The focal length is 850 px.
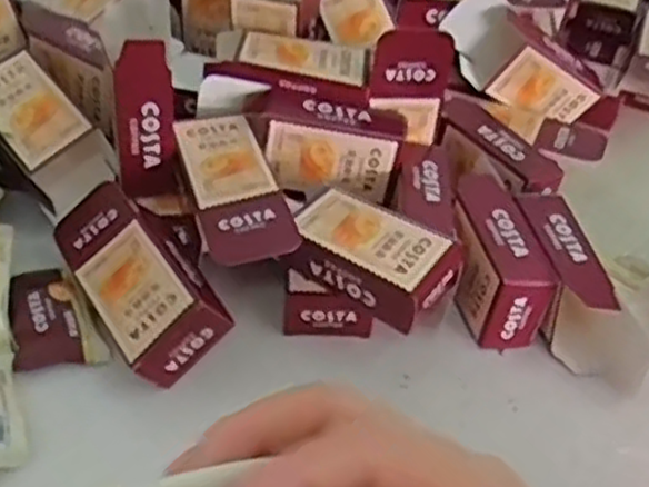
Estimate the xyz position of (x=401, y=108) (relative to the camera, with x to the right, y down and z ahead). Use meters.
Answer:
(0.054, -0.094, 0.593)

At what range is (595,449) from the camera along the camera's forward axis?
479 millimetres

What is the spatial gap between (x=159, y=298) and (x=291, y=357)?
90 millimetres

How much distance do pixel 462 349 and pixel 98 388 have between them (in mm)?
225

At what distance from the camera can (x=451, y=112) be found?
25.57 inches

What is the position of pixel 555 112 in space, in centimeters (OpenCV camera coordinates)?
(19.3, -10.9, 71.3)

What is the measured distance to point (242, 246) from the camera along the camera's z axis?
0.50 meters

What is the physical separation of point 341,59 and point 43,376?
0.975 ft

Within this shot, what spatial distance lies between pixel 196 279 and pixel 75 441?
11.4 centimetres

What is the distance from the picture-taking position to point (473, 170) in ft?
1.99

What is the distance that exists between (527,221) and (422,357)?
0.374 feet

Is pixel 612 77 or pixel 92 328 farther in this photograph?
pixel 612 77

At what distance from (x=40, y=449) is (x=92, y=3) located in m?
0.35

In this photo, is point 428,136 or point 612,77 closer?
point 428,136

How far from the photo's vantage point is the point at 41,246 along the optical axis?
569mm

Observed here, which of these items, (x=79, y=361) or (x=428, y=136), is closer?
(x=79, y=361)

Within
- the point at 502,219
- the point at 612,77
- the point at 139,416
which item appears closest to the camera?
the point at 139,416

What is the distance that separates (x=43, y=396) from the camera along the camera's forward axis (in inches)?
18.35

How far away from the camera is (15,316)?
50.5 cm

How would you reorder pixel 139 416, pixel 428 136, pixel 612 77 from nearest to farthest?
1. pixel 139 416
2. pixel 428 136
3. pixel 612 77

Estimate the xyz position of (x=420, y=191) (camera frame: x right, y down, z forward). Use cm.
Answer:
(6.5, -3.5, 57.1)

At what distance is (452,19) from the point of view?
695 millimetres

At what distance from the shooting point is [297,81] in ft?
1.93
